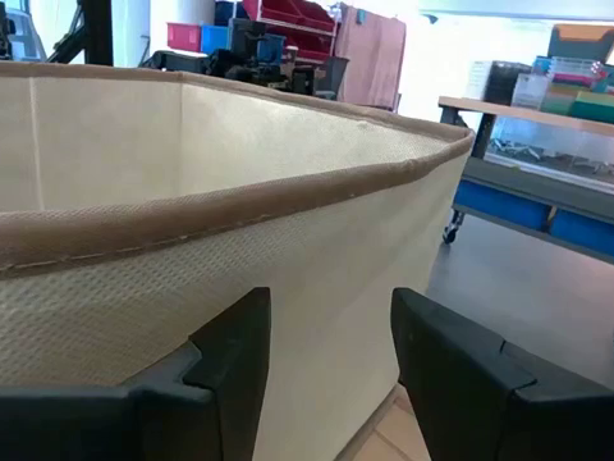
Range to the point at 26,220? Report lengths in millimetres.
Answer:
~65 mm.
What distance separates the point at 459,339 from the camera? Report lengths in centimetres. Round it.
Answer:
~7 cm.
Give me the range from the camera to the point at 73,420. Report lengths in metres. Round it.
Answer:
~0.03 m.
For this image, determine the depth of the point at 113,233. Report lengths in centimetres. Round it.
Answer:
~7 cm.
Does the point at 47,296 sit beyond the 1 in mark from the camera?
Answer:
Yes.
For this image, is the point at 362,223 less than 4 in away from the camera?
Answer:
No.
